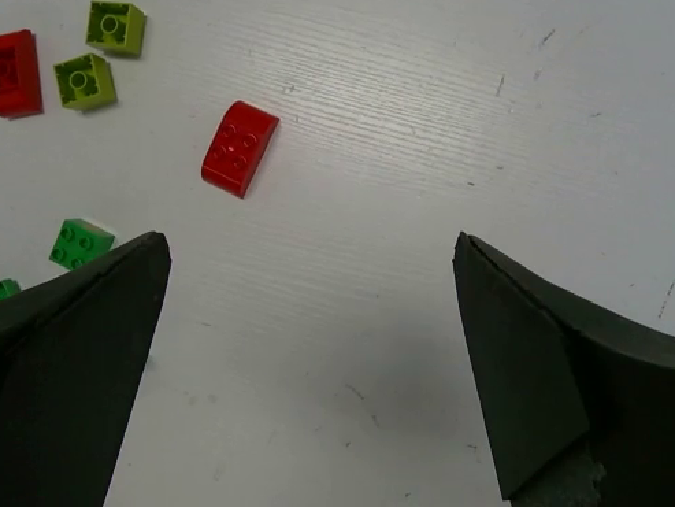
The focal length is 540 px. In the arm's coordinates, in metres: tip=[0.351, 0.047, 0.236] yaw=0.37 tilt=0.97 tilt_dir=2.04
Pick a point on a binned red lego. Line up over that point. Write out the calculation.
Binned red lego: pixel (245, 130)
Going straight down, the gripper lands at: (372, 234)
Offset right in the image ≈ -0.085 m
Offset up in the image ≈ 0.069 m
Image right, in the arm's axes = (cos(yaw), sin(yaw)) = (cos(0.37), sin(0.37)) = (0.932, 0.362)
Image up, in the arm's axes = (-sin(yaw), cos(yaw)) = (-0.362, 0.932)
Move = offset right × image right + offset up × image up = -0.085 × (0.932, 0.362) + 0.069 × (-0.362, 0.932) = (-0.104, 0.034) m
Target = tip + move = (0.351, 0.047) + (-0.104, 0.034) = (0.247, 0.081) m
Distance to move = √((-0.104)² + 0.034²) = 0.109 m
Lined up before moving (within 0.02 m)? 0.109 ≥ 0.02, so no
